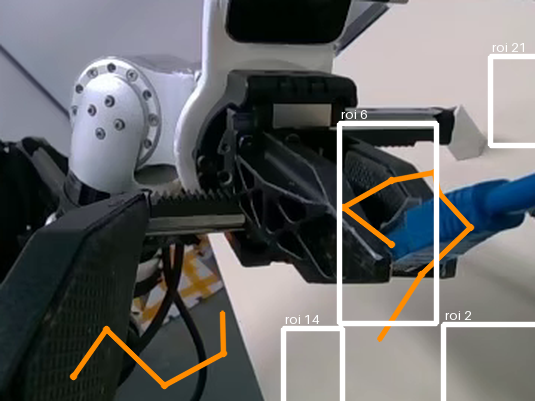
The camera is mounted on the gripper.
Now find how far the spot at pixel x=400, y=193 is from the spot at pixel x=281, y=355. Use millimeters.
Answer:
Looks like 251 mm.
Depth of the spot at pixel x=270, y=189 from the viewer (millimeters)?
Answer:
Somewhere near 155 mm.
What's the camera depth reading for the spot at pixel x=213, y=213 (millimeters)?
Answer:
That's 192 mm.
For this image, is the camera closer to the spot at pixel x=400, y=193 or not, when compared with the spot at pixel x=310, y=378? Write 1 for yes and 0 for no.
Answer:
1
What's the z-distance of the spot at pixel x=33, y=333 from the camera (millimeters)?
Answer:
61 mm from the camera.
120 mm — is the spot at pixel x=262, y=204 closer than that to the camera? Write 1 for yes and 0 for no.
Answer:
0
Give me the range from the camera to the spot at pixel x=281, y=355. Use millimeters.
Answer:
It's 370 mm away.
